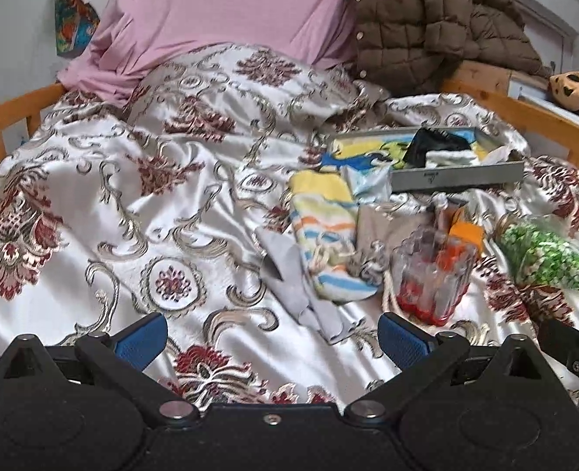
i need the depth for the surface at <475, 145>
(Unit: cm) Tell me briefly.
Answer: In this image, the depth of the surface at <475, 145> is roughly 62.8 centimetres.
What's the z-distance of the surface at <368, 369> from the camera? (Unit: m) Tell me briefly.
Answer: From the lens, the surface at <368, 369> is about 0.251 metres away.
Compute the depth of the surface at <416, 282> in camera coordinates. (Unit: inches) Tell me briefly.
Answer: The estimated depth of the surface at <416, 282> from the camera is 12.0 inches.
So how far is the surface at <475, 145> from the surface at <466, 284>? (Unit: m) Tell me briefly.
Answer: The distance from the surface at <475, 145> to the surface at <466, 284> is 0.461 metres.
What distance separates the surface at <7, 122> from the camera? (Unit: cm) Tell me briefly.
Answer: The camera sees the surface at <7, 122> at a depth of 47.4 centimetres.
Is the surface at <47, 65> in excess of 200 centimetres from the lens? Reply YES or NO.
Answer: NO.
